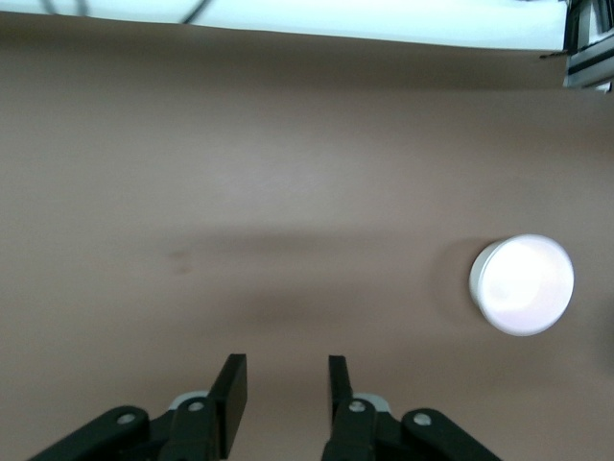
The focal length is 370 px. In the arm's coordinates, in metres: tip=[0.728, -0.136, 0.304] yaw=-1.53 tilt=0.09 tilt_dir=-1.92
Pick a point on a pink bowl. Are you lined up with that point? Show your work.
Pink bowl: pixel (522, 284)
Where the gripper would land: (281, 254)
Gap right in the image ≈ 0.319 m
Gap up in the image ≈ -0.051 m
Image right, in the arm's axes = (cos(yaw), sin(yaw)) = (cos(-1.53), sin(-1.53)) = (0.041, -0.999)
Image up, in the arm's axes = (-sin(yaw), cos(yaw)) = (0.999, 0.041)
Move = gap right * image right + gap up * image up = 0.319 * (0.041, -0.999) + (-0.051) * (0.999, 0.041) = (-0.038, -0.321) m
Target = tip + move = (0.728, -0.136) + (-0.038, -0.321) = (0.690, -0.457) m
Length of the move = sqrt((-0.038)^2 + (-0.321)^2) = 0.323 m
Lined up (within 0.02 m)? 0.323 >= 0.02, so no
